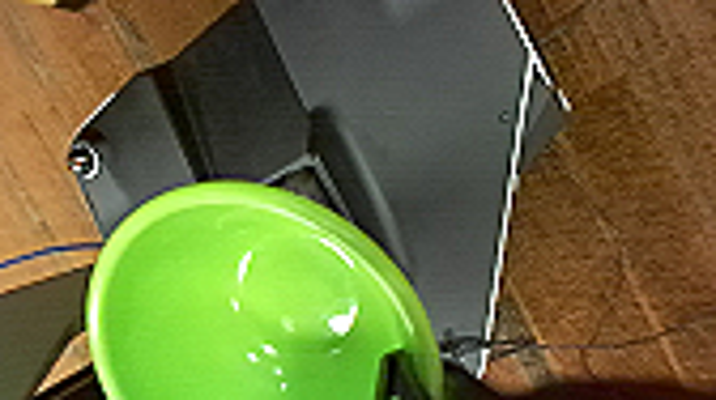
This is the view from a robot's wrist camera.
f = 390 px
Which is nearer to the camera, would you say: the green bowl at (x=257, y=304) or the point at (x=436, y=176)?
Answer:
The green bowl at (x=257, y=304) is in front.
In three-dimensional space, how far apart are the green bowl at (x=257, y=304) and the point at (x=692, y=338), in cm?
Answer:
Around 77.9 cm.
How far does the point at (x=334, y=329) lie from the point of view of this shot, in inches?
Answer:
Depth: 5.8 in.
